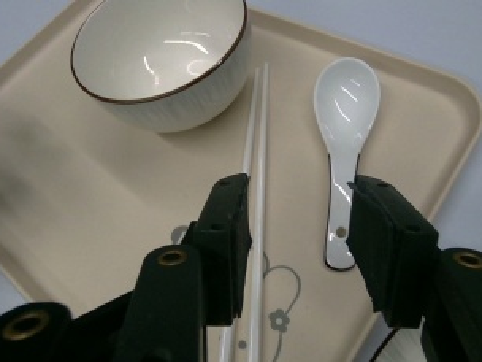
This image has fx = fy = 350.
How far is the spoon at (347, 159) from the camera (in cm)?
22.3
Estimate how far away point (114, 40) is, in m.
0.240
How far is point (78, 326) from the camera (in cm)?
6.3
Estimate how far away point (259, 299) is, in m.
0.193
